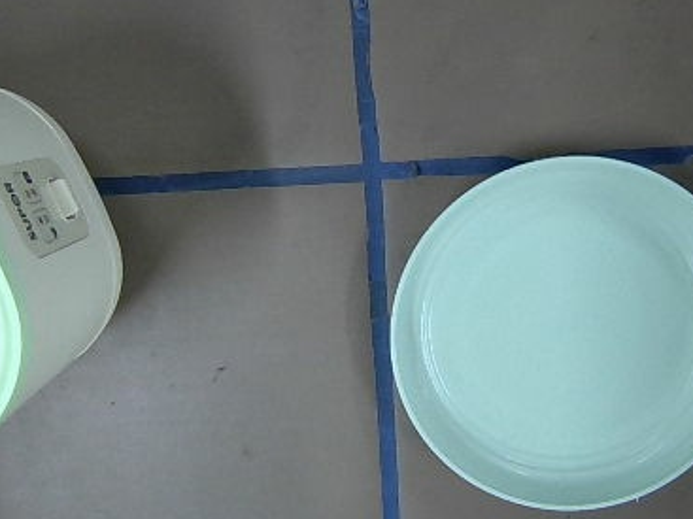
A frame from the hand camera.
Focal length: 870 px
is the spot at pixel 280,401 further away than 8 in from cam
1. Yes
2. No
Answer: 1
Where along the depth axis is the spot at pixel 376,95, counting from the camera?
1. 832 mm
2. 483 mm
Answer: 2
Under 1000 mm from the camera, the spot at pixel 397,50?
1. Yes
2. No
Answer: 1
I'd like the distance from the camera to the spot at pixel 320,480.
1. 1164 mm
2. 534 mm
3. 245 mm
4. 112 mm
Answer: 2
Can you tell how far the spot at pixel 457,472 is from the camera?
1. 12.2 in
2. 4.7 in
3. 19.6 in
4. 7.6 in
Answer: 3
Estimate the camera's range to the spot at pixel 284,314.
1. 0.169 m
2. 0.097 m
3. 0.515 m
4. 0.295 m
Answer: 3
